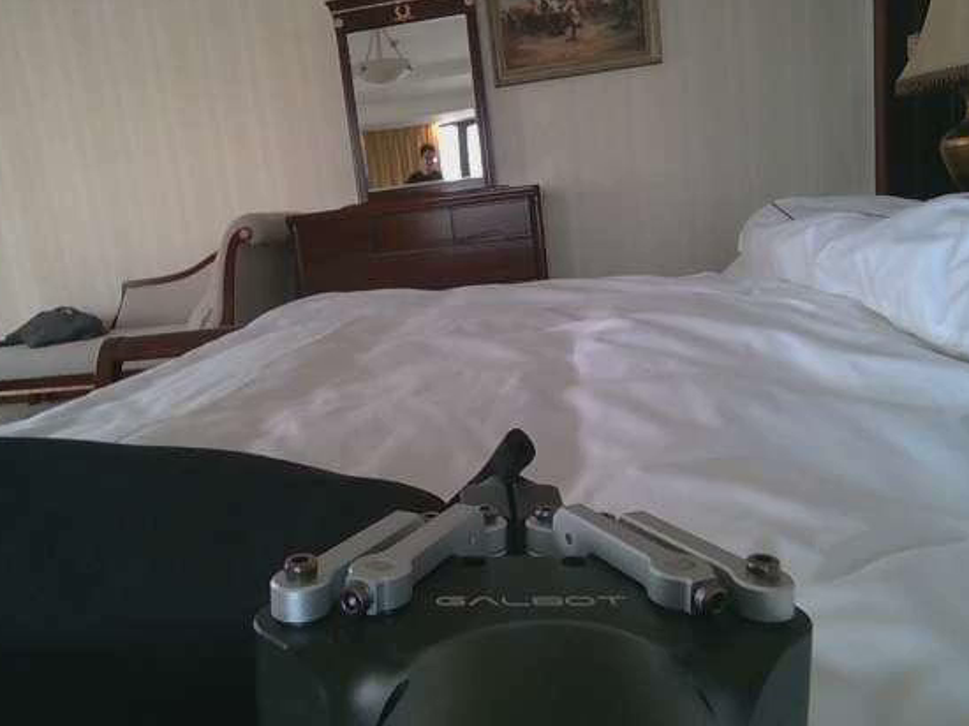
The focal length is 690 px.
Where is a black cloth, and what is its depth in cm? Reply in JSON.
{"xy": [60, 325], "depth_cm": 338.9}
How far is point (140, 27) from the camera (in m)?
3.553
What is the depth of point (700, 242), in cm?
340.4
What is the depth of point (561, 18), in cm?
328.1
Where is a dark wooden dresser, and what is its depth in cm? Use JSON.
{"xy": [413, 240], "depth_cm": 311.6}
